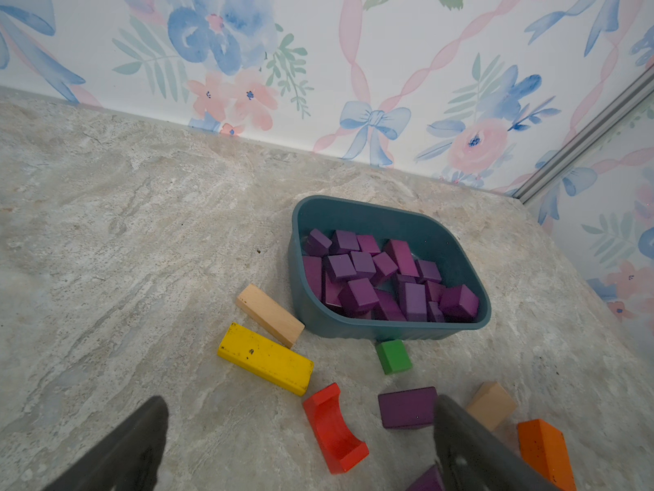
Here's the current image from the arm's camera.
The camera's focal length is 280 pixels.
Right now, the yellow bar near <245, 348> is 17.6 centimetres from the gripper tips.
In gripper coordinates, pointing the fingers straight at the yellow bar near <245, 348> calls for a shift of 5.2 centimetres to the left and 10.7 centimetres down.
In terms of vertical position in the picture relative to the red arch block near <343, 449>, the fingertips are further up.
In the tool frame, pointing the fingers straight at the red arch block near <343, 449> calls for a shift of 3.5 centimetres to the right and 15.5 centimetres down.
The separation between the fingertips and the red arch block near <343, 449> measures 17.5 centimetres.
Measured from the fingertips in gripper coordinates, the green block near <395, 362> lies 10.3 centimetres to the right, 15.1 centimetres down and 15.4 centimetres forward.
